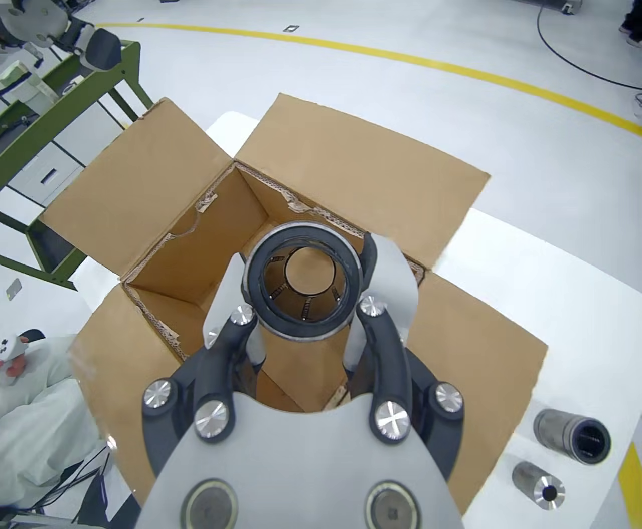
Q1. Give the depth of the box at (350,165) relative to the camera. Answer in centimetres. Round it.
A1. Estimated at 28 centimetres.

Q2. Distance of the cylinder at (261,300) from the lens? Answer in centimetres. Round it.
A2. I'd say 10 centimetres.

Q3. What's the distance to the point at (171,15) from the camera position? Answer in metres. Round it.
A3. Roughly 2.82 metres from the viewpoint.

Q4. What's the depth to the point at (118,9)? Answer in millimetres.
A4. The depth is 3245 millimetres.

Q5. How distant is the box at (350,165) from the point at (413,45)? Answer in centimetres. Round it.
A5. About 209 centimetres.

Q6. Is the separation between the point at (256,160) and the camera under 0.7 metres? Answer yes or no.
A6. Yes.

